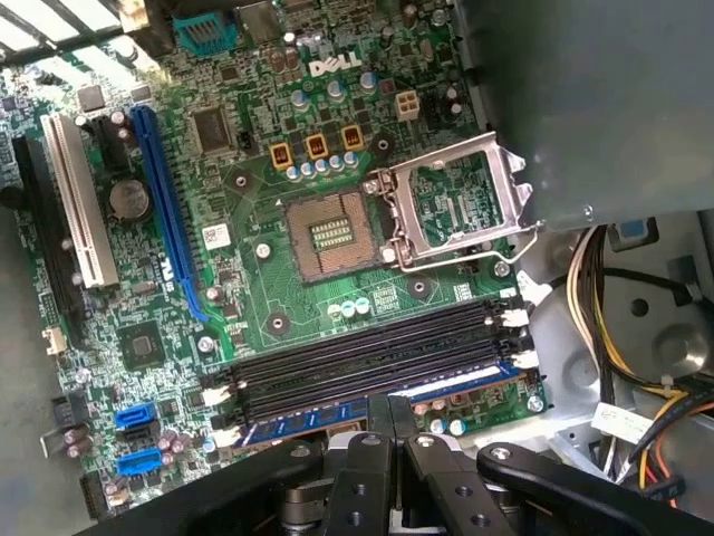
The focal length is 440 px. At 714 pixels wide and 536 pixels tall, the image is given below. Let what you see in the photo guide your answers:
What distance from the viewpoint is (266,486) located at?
9.7 centimetres

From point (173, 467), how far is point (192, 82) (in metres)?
0.201

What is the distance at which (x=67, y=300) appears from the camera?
8.87 inches

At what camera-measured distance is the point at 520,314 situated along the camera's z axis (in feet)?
0.689

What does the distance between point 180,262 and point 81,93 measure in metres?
0.102

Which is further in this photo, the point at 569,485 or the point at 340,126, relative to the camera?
the point at 340,126

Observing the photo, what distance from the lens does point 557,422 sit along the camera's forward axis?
237mm

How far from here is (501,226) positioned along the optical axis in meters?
0.203

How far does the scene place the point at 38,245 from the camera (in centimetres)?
22.8

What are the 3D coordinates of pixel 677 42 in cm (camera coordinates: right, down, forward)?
(7.5, -5.4, 10.3)

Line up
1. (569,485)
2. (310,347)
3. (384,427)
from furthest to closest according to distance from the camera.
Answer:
(310,347)
(384,427)
(569,485)

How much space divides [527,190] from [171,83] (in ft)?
0.605

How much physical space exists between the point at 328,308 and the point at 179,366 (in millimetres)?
84

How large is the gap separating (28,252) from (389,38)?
216 millimetres

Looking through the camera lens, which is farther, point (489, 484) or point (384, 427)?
point (384, 427)

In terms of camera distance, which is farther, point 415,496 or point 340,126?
point 340,126

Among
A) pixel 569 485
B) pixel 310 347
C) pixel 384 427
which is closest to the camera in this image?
pixel 569 485

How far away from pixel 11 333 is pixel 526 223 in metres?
0.251

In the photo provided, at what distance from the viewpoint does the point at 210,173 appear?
0.226 meters

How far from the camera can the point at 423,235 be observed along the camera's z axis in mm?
225

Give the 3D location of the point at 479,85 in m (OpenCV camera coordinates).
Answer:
(0.063, -0.098, 0.228)

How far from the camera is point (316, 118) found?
22.5cm

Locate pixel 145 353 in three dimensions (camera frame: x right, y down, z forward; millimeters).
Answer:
(-111, 42, 228)
